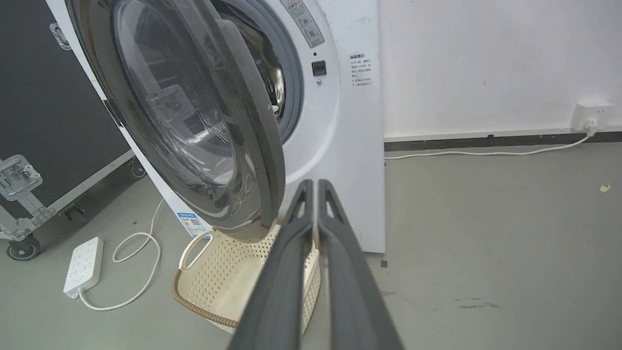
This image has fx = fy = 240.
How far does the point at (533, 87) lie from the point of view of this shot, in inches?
About 29.4 in.

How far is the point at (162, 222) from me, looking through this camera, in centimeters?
About 93.2 cm.

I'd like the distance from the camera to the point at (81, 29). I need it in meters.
About 0.399 m.

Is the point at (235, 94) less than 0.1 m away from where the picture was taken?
Nope.

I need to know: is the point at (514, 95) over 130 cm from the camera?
Nope.

